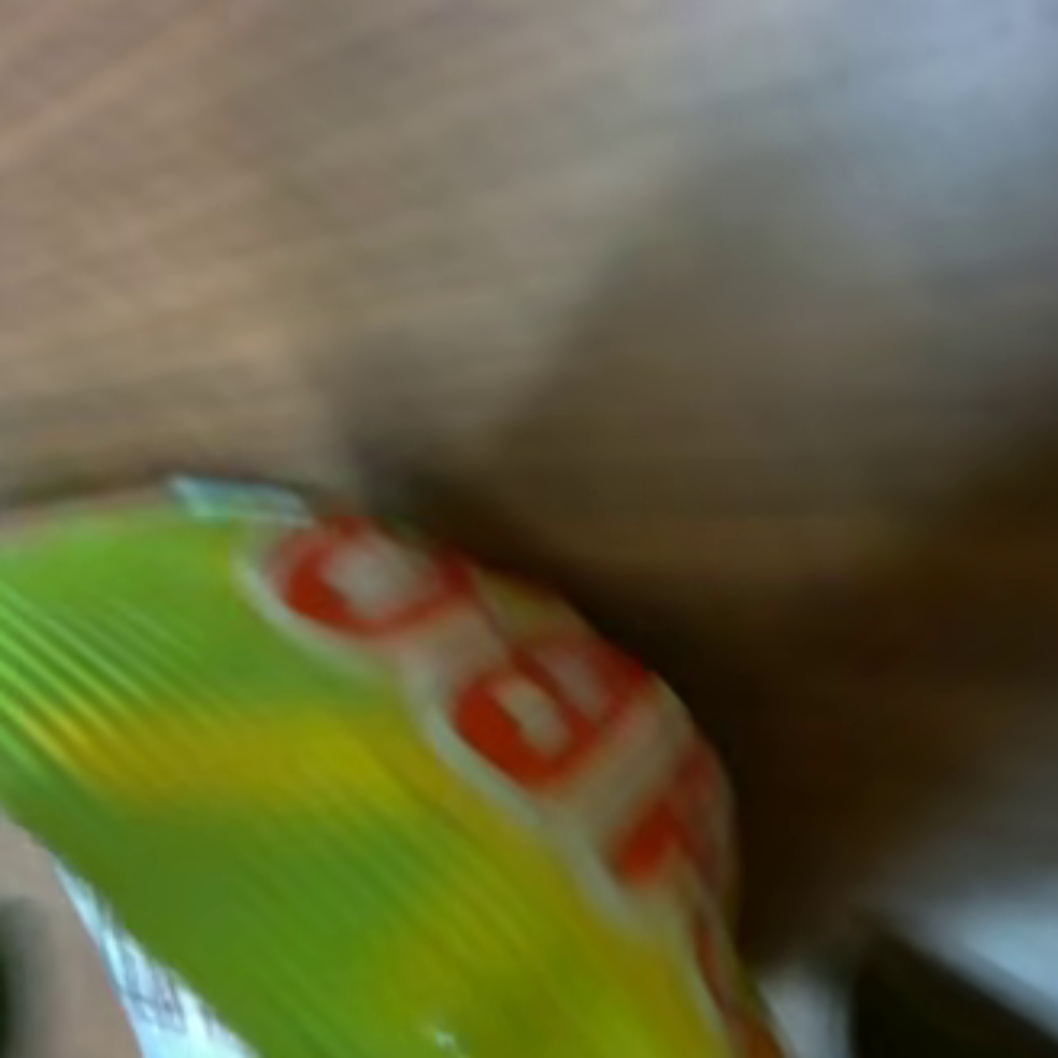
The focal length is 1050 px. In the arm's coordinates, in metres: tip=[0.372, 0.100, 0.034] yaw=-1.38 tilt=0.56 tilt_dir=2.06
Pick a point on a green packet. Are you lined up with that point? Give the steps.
Green packet: at (369, 804)
Where the gripper would land: (613, 694)
Gap right in the image ~ -0.003 m
Gap up in the image ~ 0.023 m (measured parallel to the ground, though from here the point appears below the landing spot)
Image right, in the arm's axes = (cos(yaw), sin(yaw)) = (cos(-1.38), sin(-1.38)) = (0.190, -0.982)
Image up, in the arm's axes = (-sin(yaw), cos(yaw)) = (0.982, 0.190)
Move = gap right * image right + gap up * image up = -0.003 * (0.190, -0.982) + 0.023 * (0.982, 0.190) = (0.022, 0.007) m
New position = tip + move = (0.372, 0.100) + (0.022, 0.007) = (0.394, 0.107) m
Length of the move = sqrt(0.022**2 + 0.007**2) = 0.023 m
Lined up (within 0.02 m)? 0.023 >= 0.02, so no
